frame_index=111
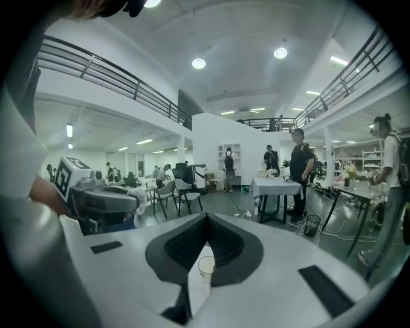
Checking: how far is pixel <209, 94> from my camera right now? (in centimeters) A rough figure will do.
636 cm.
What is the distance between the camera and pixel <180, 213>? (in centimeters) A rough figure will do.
235 cm.
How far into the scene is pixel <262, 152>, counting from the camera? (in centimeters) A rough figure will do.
424 cm.
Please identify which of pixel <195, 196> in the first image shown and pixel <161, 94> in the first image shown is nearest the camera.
Pixel <195, 196> in the first image shown.
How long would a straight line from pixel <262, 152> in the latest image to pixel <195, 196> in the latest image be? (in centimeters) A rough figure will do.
378 cm.
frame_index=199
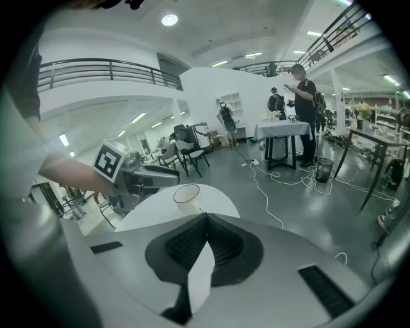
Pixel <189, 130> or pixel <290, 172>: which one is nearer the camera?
Pixel <290, 172>.
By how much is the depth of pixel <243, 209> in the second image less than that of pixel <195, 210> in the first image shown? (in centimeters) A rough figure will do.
133 cm.
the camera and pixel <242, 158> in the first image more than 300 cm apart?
Yes.
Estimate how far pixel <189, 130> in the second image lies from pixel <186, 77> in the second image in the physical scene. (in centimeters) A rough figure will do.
292 cm.
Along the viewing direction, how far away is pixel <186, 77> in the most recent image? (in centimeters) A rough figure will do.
372 cm.
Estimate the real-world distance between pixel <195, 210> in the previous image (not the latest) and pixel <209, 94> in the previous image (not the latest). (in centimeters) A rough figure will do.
753 cm.
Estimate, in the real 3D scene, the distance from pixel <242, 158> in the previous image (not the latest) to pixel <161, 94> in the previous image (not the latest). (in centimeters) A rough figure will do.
449 cm.
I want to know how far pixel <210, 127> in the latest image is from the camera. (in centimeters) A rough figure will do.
442 cm.
